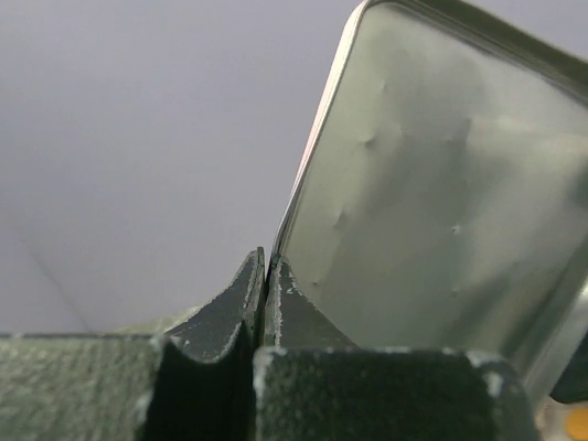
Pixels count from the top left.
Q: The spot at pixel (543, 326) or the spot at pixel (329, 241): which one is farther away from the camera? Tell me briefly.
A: The farther one is the spot at pixel (543, 326).
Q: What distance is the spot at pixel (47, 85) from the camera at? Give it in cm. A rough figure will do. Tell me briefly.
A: Close to 57 cm.
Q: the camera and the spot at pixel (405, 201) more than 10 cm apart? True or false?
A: True.
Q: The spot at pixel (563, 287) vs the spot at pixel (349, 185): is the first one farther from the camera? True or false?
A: True.
